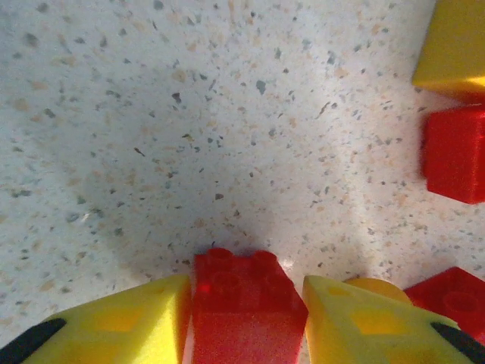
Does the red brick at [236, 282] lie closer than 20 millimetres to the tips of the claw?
Yep
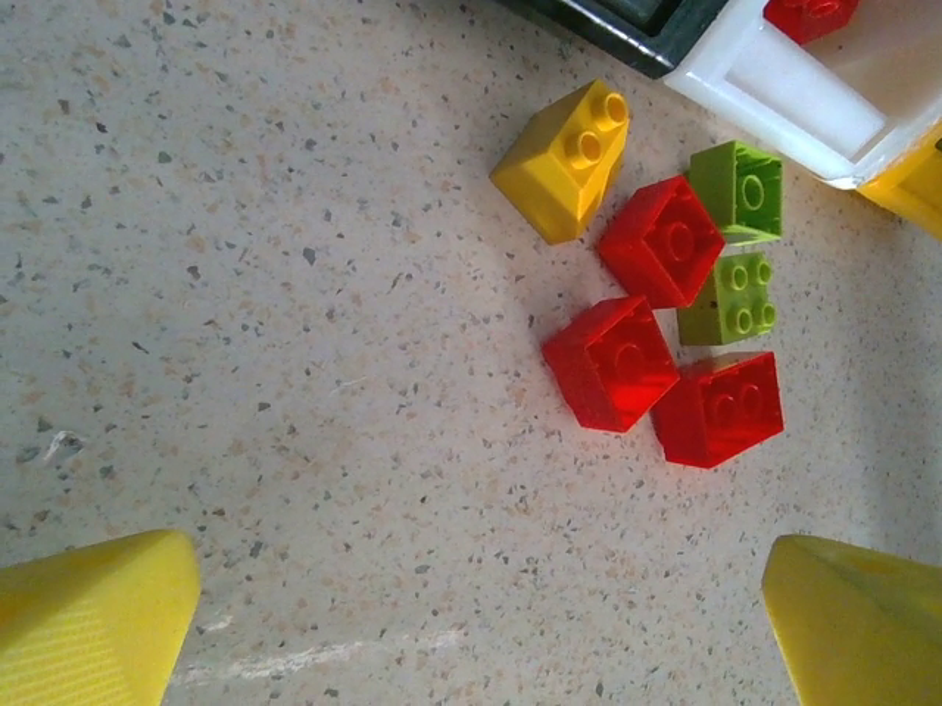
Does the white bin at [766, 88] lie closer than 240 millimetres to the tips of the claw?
Yep
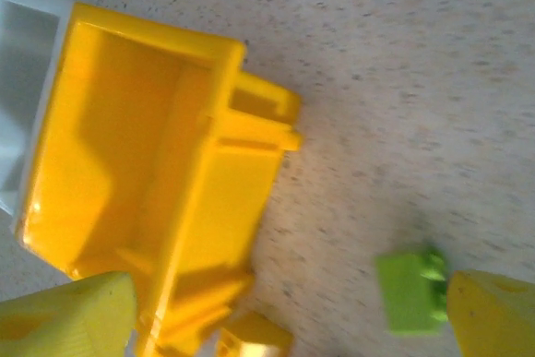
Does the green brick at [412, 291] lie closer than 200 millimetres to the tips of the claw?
Yep
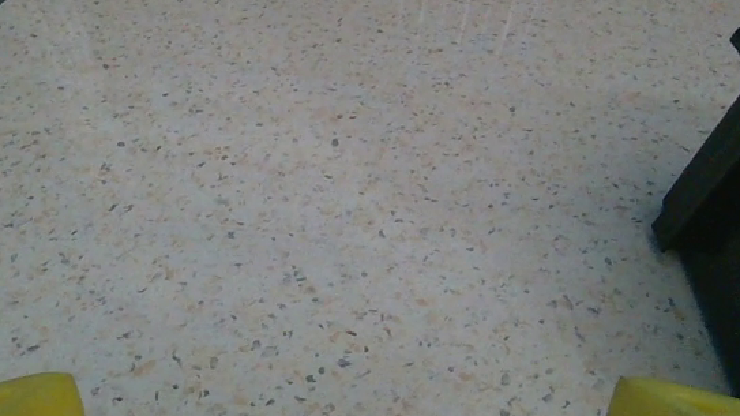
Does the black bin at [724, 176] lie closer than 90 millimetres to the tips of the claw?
Nope
